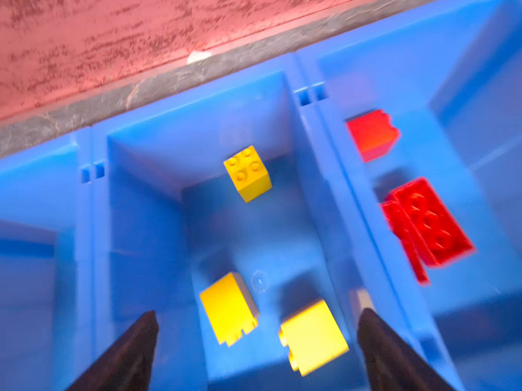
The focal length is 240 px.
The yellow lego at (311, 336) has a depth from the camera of 18 centimetres.
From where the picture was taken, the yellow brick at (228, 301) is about 20 centimetres away.
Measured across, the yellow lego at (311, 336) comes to 4 centimetres.
